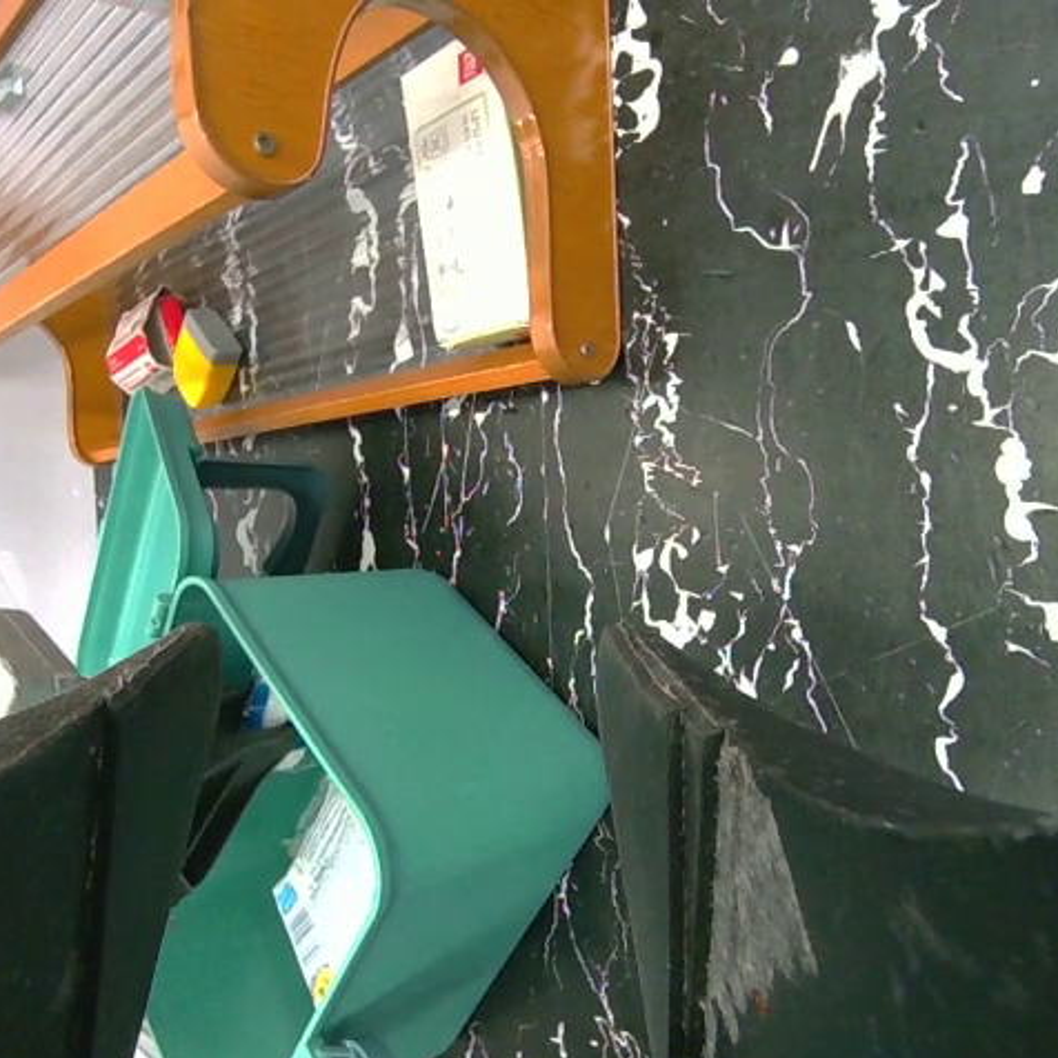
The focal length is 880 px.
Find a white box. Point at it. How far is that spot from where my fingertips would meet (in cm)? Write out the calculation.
Where the fingertips would meet: pixel (407, 640), depth: about 14.9 cm
White box: pixel (461, 138), depth: about 33.0 cm
Forward = object depth - fingertip depth = 33.0 - 14.9 = 18.1 cm
Right of the fingertips: about 1.0 cm
Down from the fingertips: about -16.9 cm
Straight-line distance = sqrt(forward^2 + right^2 + down^2) = sqrt(18.1^2 + 1.0^2 + (-16.9)^2) = 24.8 cm
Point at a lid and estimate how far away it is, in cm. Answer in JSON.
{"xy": [158, 534], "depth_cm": 50.7}
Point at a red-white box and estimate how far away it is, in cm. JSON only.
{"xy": [145, 338], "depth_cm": 56.2}
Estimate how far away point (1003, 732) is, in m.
0.246
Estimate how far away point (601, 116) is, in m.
0.330
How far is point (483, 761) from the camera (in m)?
0.314
